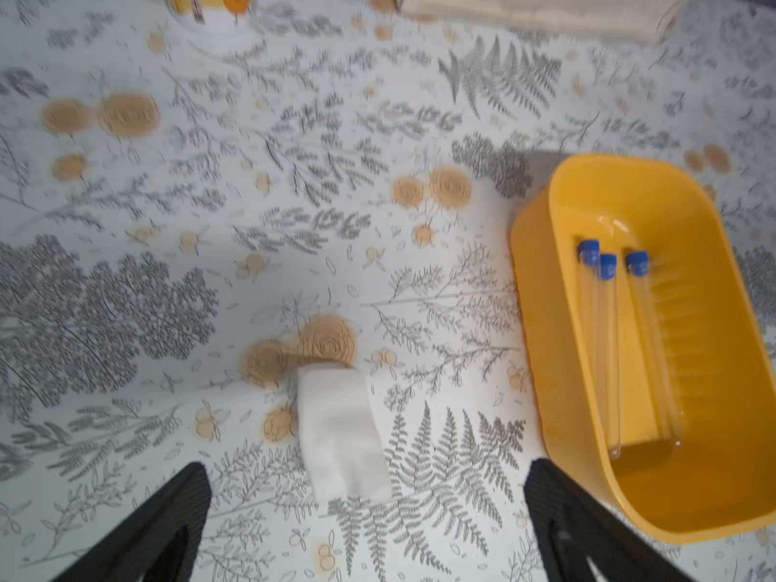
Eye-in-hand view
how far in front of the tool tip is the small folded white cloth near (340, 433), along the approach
9.4 cm.
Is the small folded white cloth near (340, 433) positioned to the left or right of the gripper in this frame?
Left.
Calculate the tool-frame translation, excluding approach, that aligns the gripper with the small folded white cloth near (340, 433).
1.6 cm left, 9.4 cm down.
